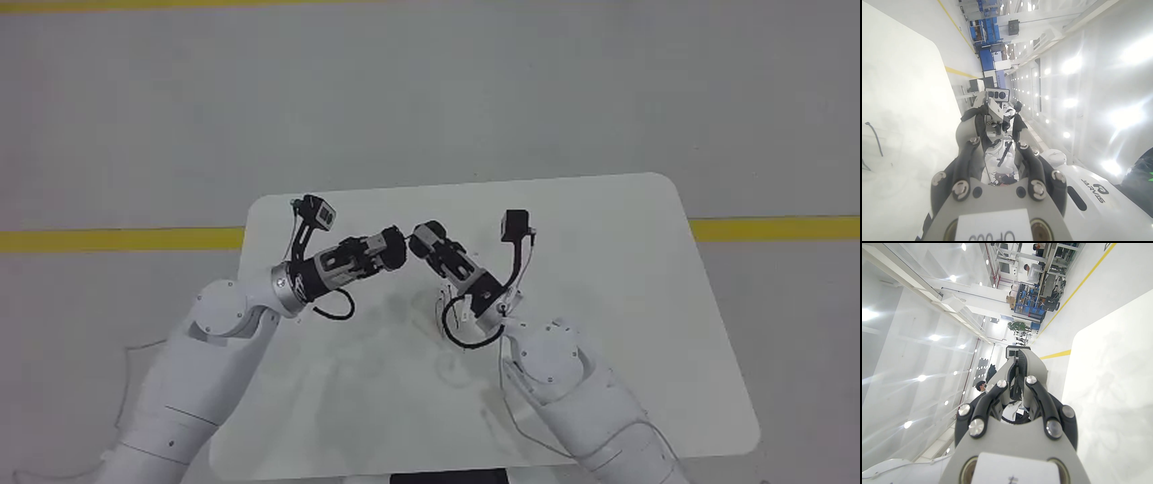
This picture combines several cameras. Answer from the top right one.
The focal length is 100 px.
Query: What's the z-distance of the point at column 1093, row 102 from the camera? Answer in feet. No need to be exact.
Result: 12
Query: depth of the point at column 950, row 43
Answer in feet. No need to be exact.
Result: 8
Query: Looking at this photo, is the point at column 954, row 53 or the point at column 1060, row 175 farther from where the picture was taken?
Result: point at column 954, row 53
